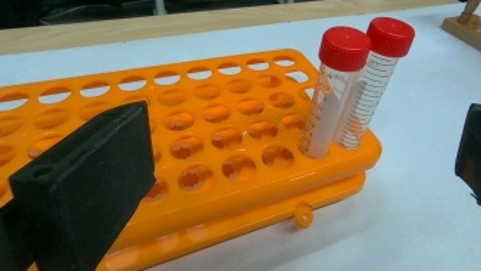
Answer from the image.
1. Does the orange tube rack or the red cap at [345, 42] sit farther from the camera?
The orange tube rack is the farther one.
2. Does the red cap at [345, 42] measure less than 1.3 inches from side to side? Yes or no?
Yes.
